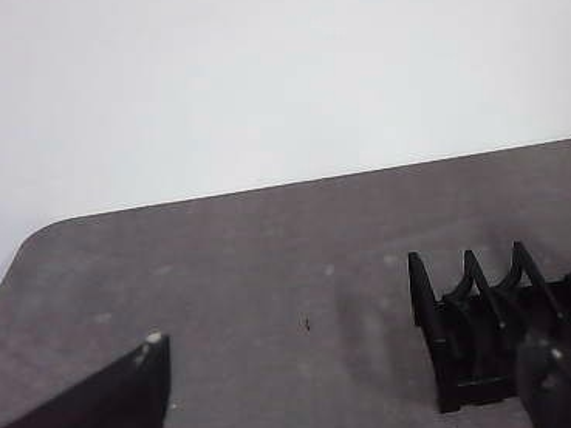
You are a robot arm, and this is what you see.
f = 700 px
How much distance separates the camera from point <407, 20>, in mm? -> around 811 mm
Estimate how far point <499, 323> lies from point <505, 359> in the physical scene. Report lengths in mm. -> around 34 mm
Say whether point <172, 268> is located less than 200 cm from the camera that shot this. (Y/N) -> Y
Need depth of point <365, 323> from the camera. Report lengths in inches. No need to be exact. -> around 26 in
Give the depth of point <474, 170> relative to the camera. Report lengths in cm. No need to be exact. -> around 87 cm
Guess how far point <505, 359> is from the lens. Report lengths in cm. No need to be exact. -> around 57 cm
